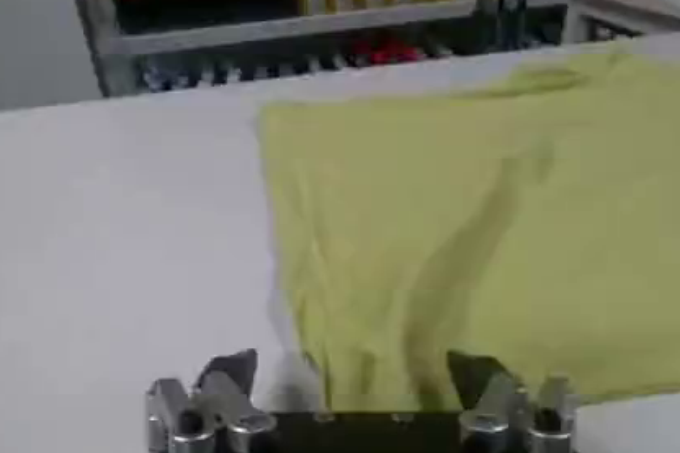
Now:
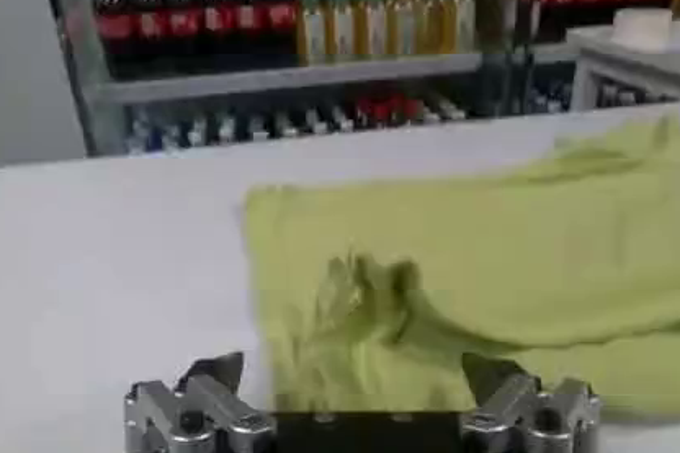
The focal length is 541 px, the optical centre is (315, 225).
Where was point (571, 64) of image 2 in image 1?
[562, 8]
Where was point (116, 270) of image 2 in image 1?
[149, 178]
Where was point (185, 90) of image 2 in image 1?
[193, 41]
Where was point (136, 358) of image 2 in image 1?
[171, 234]
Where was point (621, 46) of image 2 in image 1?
out of view
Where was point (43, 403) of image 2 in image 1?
[105, 262]
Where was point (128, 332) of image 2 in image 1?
[163, 218]
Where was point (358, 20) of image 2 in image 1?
out of view
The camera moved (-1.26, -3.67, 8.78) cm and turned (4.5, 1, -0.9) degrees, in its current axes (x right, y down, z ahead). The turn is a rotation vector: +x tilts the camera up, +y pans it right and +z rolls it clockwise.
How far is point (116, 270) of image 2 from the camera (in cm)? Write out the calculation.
In image 1: (149, 178)
Lens distortion: small
Corrected for the turn = (149, 178) rotated by (-4.5, -1, 0.9) degrees = (140, 218)
Parallax in y = 218 - 270 = -52 px
Pixels from centre = 218 - 225 = -7 px
Depth = (focal length * move down - pixels from centre * move ahead) / parallax = (541 * (-3.67) - (-7) * 8.78) / (-52) = (-1985.47 - (-61.46)) / (-52) = -1924.01 / (-52) = 37.0 cm
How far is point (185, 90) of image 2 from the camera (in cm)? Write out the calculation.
In image 1: (193, 41)
Lens distortion: small
Corrected for the turn = (193, 41) rotated by (-4.5, -1, 0.9) degrees = (189, 85)
Parallax in y = 85 - 90 = -5 px, too small to triangulate
Depth ≈ 119.5 cm
